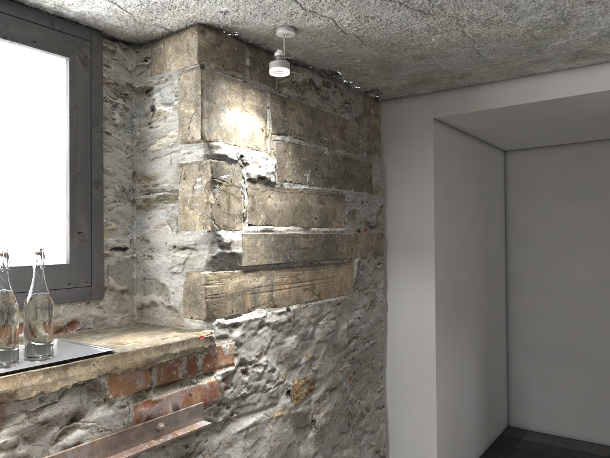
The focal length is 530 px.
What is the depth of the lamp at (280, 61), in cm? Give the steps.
Endpoints: (285, 25), (278, 77)
Real size ~ 18.8 cm
Size in the image = sqrt((285 - 278)**2 + (77 - 25)**2) = 52 px
Depth = focal length * real size / size in the image = 530 * 18.8 / 52 = 191.6 cm
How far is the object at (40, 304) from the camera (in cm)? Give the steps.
Endpoints: (41, 248), (40, 361)
Real size ~ 30.3 cm
Size in the image = sqrt((41 - 40)**2 + (361 - 248)**2) = 113 px
Depth = focal length * real size / size in the image = 530 * 30.3 / 113 = 142.1 cm
